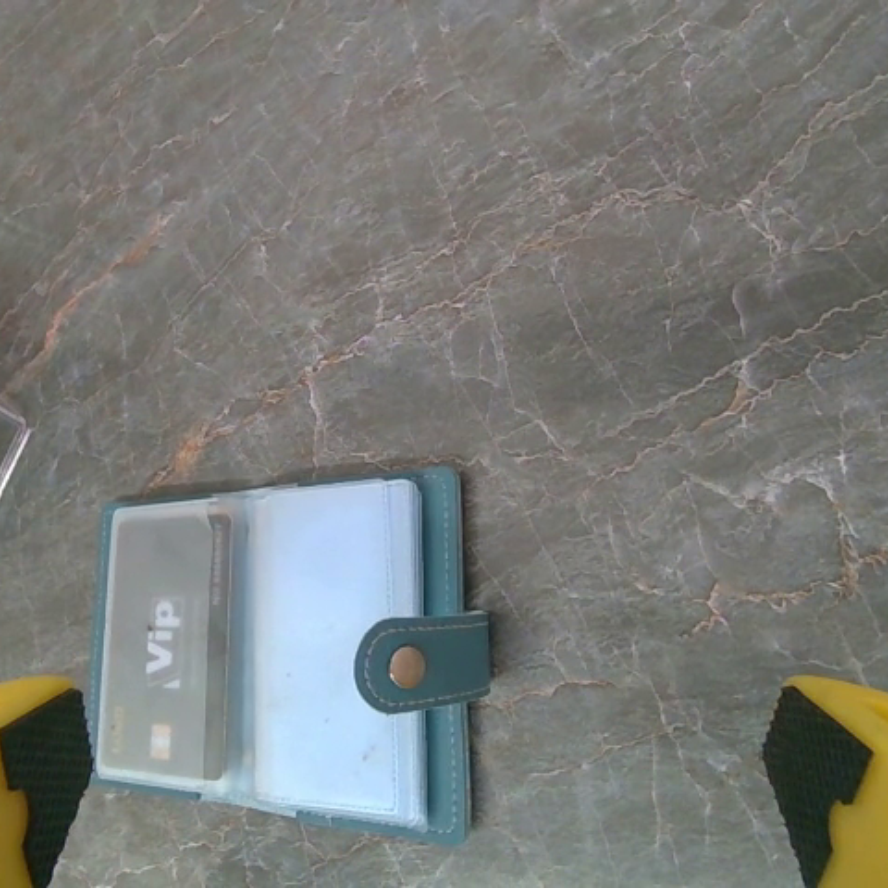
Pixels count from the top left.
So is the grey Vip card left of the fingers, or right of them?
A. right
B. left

B.

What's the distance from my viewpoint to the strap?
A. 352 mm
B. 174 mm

B.

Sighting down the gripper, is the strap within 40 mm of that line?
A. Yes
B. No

B.

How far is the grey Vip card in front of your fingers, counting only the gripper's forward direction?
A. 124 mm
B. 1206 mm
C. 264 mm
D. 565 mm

A.

